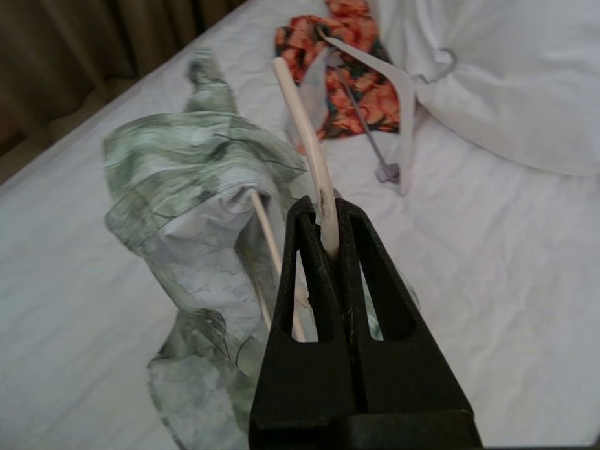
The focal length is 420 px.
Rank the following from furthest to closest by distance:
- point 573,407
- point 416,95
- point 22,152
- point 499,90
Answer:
point 22,152 → point 416,95 → point 499,90 → point 573,407

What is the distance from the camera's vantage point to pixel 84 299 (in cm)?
77.2

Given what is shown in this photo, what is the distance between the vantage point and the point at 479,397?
0.695m

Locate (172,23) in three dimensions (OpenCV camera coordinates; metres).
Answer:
(-0.537, -0.846, 1.747)

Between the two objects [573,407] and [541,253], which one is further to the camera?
[541,253]

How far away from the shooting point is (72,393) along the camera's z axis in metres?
0.704

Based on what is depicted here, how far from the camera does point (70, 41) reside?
1653 millimetres

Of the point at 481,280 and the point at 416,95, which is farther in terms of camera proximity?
the point at 416,95

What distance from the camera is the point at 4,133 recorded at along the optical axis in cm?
177.3

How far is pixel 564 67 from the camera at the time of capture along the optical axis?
71.9 cm

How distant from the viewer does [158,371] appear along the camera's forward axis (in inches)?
28.29

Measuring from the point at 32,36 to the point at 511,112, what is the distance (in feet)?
5.712

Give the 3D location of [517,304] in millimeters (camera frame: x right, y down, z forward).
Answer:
(399, 147, 765)

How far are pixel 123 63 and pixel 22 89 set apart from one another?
42.7 centimetres

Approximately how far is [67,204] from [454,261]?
2.574ft

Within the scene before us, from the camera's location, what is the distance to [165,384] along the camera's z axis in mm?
709

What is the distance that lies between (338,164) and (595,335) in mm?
575

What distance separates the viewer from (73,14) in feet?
5.343

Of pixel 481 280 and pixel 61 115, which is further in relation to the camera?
pixel 61 115

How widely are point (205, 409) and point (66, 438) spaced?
0.231 m

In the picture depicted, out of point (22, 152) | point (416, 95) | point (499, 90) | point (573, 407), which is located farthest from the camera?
point (22, 152)

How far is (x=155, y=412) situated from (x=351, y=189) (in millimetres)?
556

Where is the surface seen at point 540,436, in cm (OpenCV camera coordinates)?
(38.9, 34.3, 67.0)
